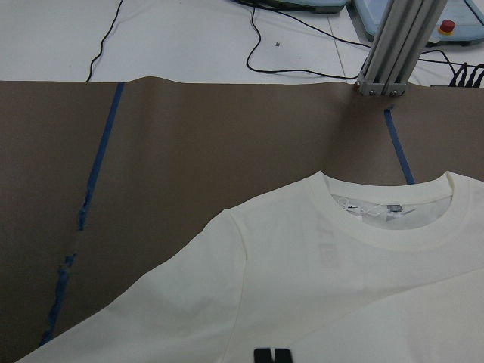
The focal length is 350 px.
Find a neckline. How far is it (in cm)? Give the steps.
Location: (429, 236)
Edges: (321, 211), (466, 211)
Size in pixels = 466 - 321 = 145 px
Physical size ≈ 17.5 cm
Depth = focal length × physical size / size in pixels = 350 × 17.5 / 145 = 42.2 cm
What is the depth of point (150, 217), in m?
0.402
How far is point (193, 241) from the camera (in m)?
0.384
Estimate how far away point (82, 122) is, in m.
0.488
